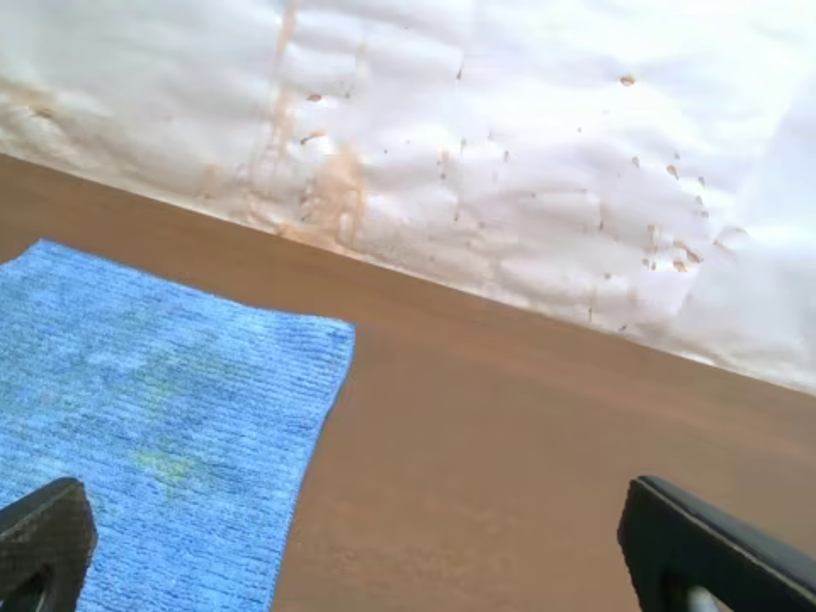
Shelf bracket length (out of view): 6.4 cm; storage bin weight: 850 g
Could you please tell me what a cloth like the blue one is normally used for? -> A cloth like this is normally used for wiping and cleaning surfaces.
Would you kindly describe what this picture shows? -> The picture shows a ribbed blue cloth with faint yellowish stains on a brown surface, with a wrinkled, brown-spotted white backdrop behind it and two dark gripper fingers at the lower edges.
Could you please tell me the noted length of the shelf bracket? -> The noted length of the shelf bracket is 6.4 cm.
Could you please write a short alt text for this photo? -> A blue cloth lies on a brown surface beside a stained white sheet-like backdrop.
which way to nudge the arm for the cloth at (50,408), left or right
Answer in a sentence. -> With respect to the fingers, the cloth at (50,408) is located on the left.
